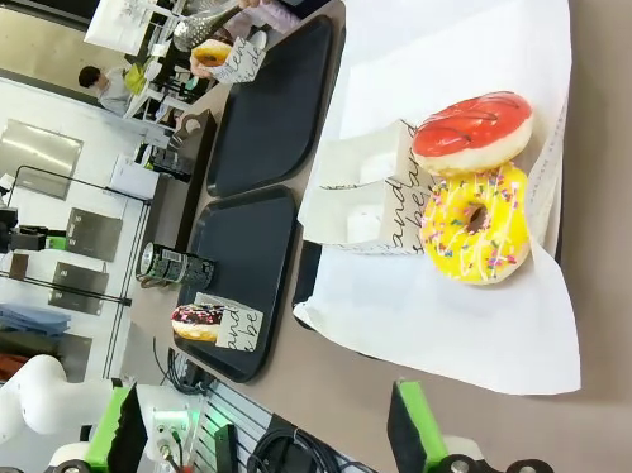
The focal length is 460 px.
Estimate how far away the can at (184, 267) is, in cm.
75.2
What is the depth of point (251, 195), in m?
0.69
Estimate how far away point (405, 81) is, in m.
0.42
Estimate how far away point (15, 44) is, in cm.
354.1
